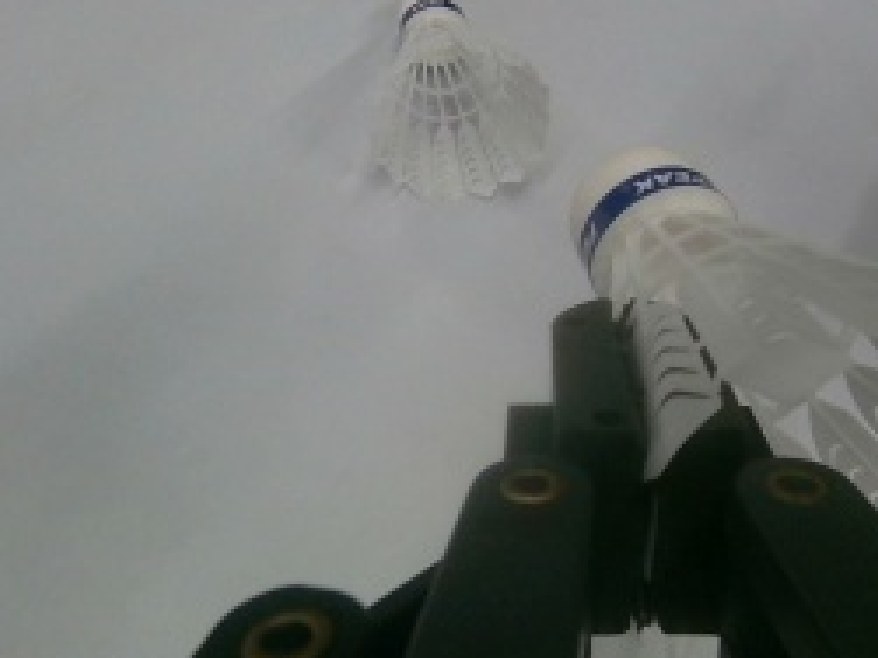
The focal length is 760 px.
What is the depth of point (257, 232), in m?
0.246
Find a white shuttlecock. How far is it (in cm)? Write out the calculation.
Pixel: (459, 131)
Edge pixels: (446, 196), (481, 35)
Size in the image = √((481 − 446)² + (196 − 35)²) = 165 px
Real size ≈ 5.8 cm
Depth = focal length × real size ÷ size in the image = 760 × 5.8 ÷ 165 = 26.7 cm
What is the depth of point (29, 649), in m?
0.185
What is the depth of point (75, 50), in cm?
24.7
